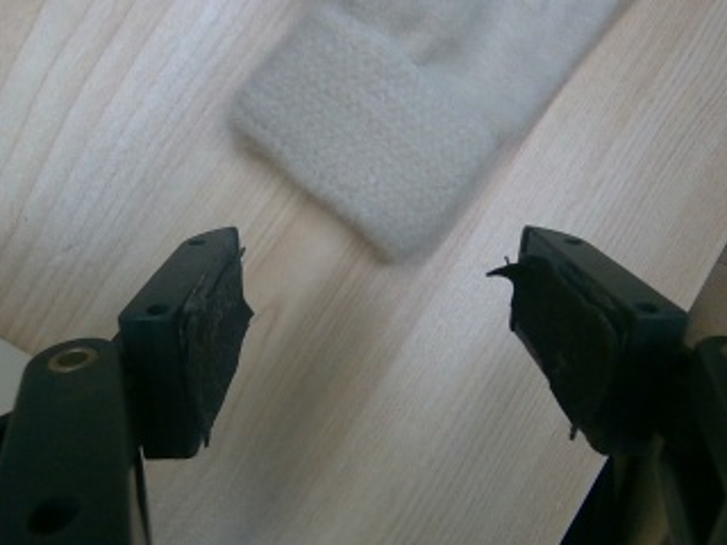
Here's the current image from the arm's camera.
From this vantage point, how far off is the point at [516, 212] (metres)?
0.174 m
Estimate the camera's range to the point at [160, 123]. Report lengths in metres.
0.158 m
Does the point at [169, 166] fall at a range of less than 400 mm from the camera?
yes
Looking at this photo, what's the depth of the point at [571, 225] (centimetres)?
17.6 cm
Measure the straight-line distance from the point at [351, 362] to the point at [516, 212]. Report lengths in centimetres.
7.7 cm
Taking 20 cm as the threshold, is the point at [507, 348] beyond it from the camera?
no
